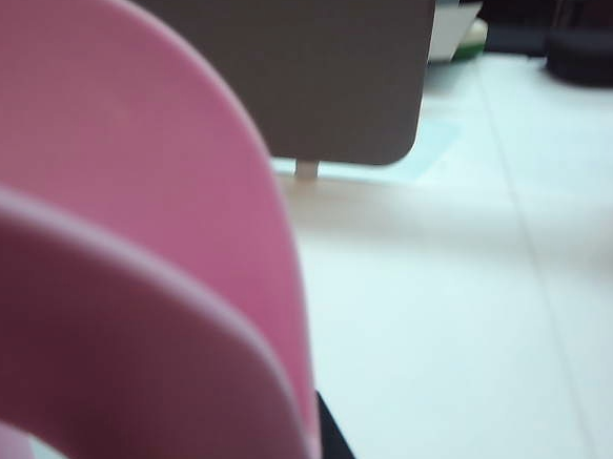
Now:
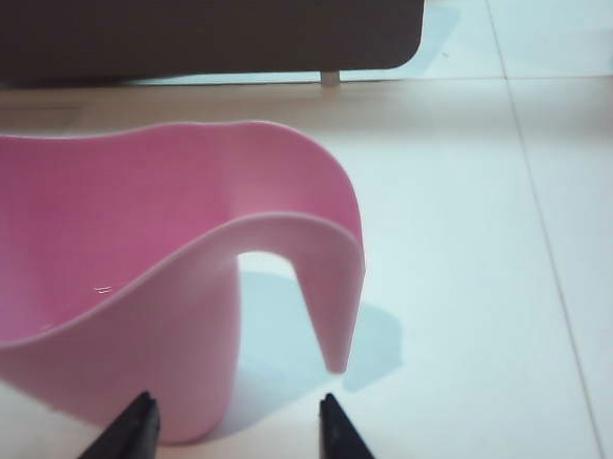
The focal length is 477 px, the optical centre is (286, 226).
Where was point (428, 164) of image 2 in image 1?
[413, 283]
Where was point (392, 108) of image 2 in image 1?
[375, 212]
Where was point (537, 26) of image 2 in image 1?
[548, 151]
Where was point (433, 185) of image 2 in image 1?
[418, 311]
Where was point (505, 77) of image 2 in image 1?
[512, 195]
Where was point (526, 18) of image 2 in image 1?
[535, 141]
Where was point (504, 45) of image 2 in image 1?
[510, 164]
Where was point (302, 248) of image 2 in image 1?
moved
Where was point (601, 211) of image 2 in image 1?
out of view
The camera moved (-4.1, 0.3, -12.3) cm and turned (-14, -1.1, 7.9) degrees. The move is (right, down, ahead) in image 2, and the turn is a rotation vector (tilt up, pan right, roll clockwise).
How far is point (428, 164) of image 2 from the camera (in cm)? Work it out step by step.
Same point in image 1: (413, 283)
Lens distortion: small
Without the rotation = (413, 283) rotated by (14, 1.1, -7.9) degrees = (422, 147)
Shift in y = 147 − 164 = -17 px
Pixels from centre = 147 − 226 = -79 px
Depth = (focal length × move down − pixels from centre × move ahead) / shift = (477 × 0.3 − (-79) × (-12.3)) / (-17) = (143.1 − 971.7) / (-17) = -828.6 / (-17) = 48.7 cm
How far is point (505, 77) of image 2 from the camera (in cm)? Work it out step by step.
Same point in image 1: (512, 195)
Lens distortion: small
Without the rotation = (512, 195) rotated by (14, 1.1, -7.9) degrees = (521, 39)
Shift in y = 39 − 77 = -38 px
Pixels from centre = 39 − 226 = -187 px
Depth = (focal length × move down − pixels from centre × move ahead) / shift = (477 × 0.3 − (-187) × (-12.3)) / (-38) = (143.1 − 2300.1) / (-38) = -2157 / (-38) = 56.8 cm
